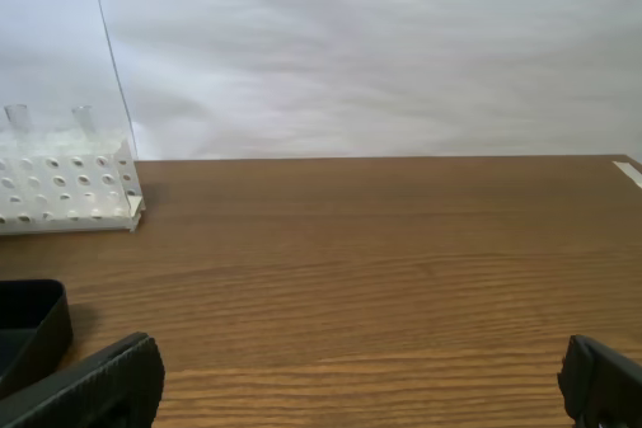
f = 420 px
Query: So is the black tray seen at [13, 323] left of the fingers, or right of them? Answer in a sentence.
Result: To line up with the black tray seen at [13, 323], the gripper must shift left.
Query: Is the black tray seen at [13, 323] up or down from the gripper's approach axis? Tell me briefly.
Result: Move the gripper down.
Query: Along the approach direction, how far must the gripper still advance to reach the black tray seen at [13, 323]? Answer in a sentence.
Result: The gripper's remaining advance to be level with the black tray seen at [13, 323] is 16.7 cm.
